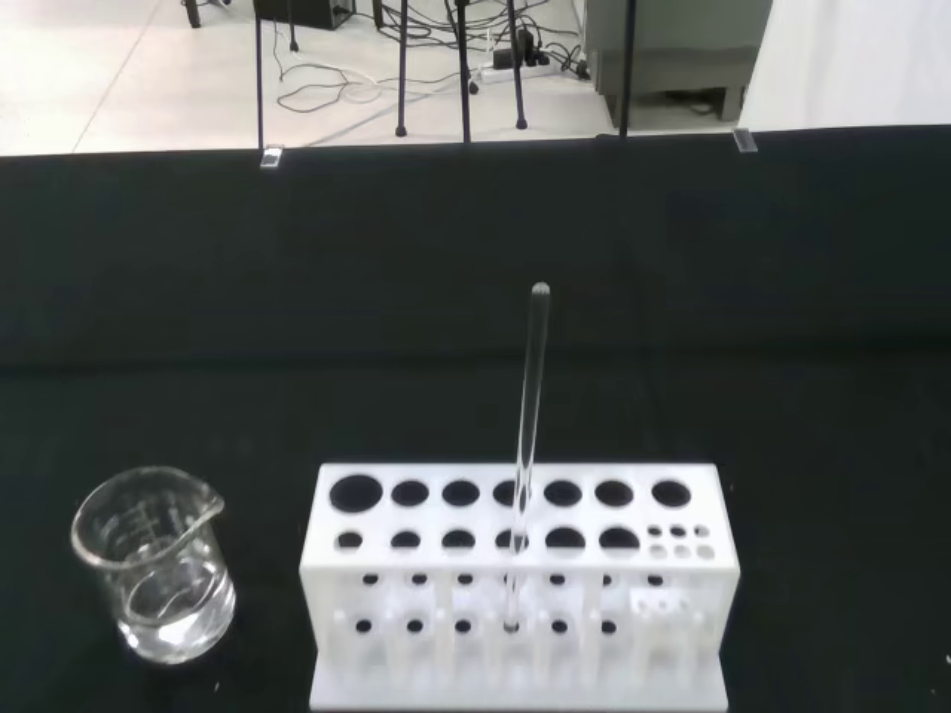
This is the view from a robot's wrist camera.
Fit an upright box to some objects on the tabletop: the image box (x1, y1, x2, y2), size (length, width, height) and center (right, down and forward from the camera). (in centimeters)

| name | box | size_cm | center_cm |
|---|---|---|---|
| glass beaker | [71, 466, 235, 664] | [7.0, 6.9, 9.7] | [-17.9, 12.2, 52.1] |

